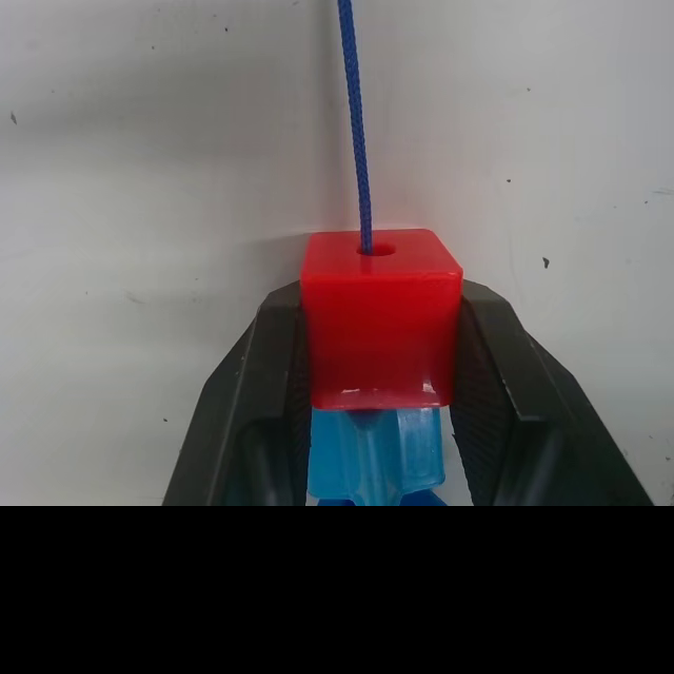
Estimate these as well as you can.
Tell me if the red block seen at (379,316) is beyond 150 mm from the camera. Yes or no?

No

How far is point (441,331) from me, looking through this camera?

77 mm

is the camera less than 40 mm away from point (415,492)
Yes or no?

No

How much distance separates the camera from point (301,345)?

73 mm

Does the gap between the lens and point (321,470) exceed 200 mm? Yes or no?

No

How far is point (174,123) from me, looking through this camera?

91 mm

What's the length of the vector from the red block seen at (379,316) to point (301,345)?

15 mm

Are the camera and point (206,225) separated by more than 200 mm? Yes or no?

No

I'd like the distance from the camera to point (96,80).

89 mm

